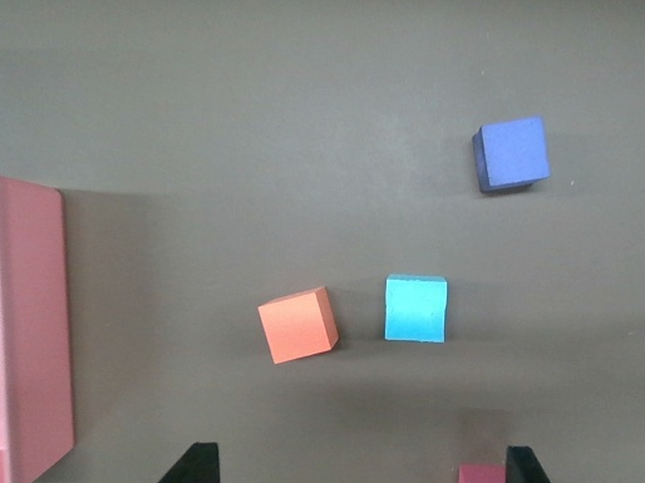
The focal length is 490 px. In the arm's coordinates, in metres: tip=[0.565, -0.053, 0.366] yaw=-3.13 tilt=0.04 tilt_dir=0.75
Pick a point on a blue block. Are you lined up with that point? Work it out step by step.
Blue block: at (414, 297)
Where the gripper would land: (394, 299)
Offset right in the picture ≈ 0.020 m
Offset up in the picture ≈ 0.001 m
Picture right, in the arm's axes = (cos(yaw), sin(yaw)) = (cos(-3.13), sin(-3.13)) = (-1.000, -0.012)
Picture up, in the arm's axes = (-sin(yaw), cos(yaw)) = (0.012, -1.000)
Move = offset right × picture right + offset up × picture up = 0.020 × (-1.000, -0.012) + 0.001 × (0.012, -1.000) = (-0.020, -0.001) m
Target = tip + move = (0.565, -0.053) + (-0.020, -0.001) = (0.545, -0.054) m
Length of the move = √((-0.020)² + (-0.001)²) = 0.02002 m
Lined up (within 0.02 m)? 0.02002 ≥ 0.02, so no
